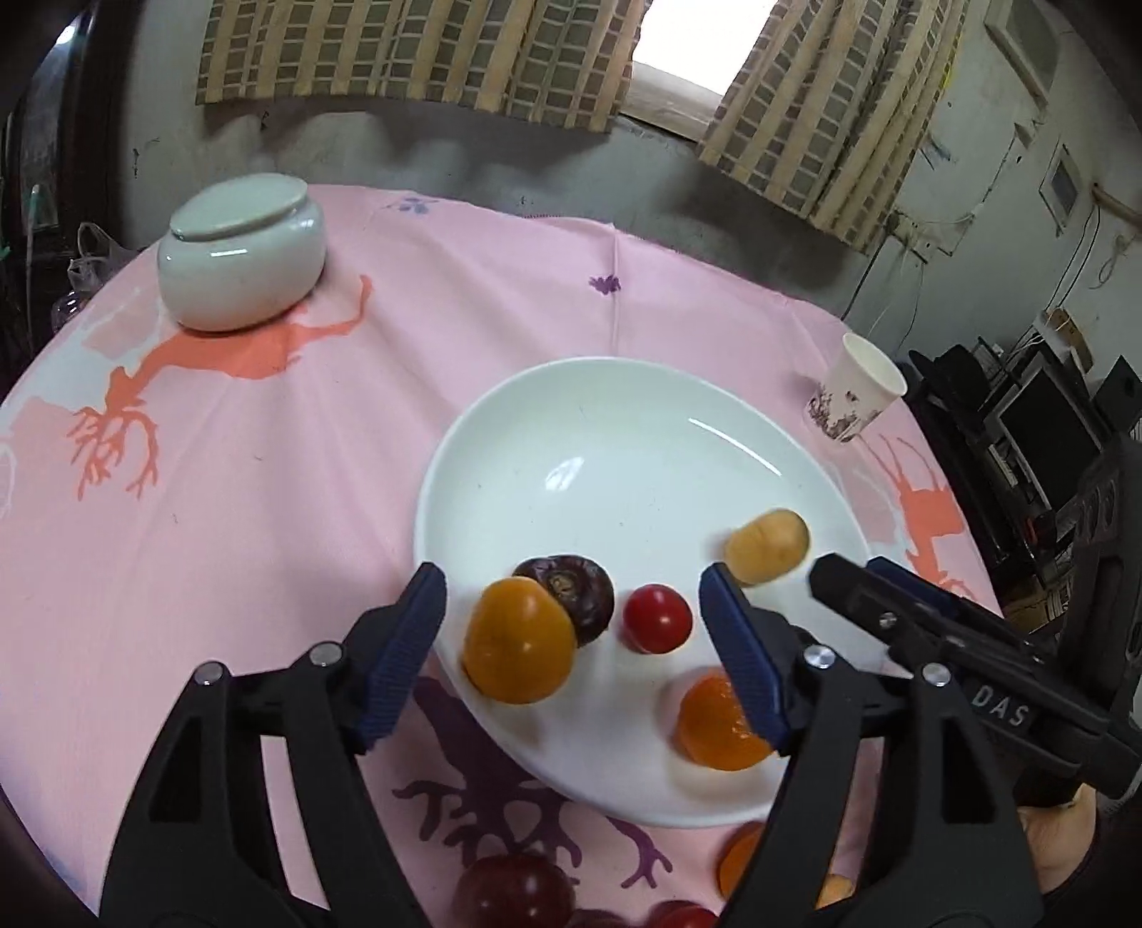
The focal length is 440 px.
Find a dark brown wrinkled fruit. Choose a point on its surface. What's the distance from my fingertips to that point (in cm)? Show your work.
Where the fingertips would meet: pixel (570, 567), depth ≈ 13.1 cm
Dark brown wrinkled fruit: pixel (577, 581), depth ≈ 16.7 cm
Ahead = object depth - fingertip depth = 16.7 - 13.1 = 3.6 cm
Right of the fingertips ≈ 0.3 cm
Down from the fingertips ≈ 1.6 cm
Total distance = √(ahead² + right² + down²) = √(3.6² + 0.3² + 1.6²) = 4.0 cm
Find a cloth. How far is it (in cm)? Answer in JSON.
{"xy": [200, 497], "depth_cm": 15.4}
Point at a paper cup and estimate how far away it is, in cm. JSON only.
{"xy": [862, 385], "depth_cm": 28.4}
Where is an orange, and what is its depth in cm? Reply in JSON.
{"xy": [711, 732], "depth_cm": 13.1}
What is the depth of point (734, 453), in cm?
27.1
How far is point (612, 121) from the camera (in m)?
0.67
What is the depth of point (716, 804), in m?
0.12
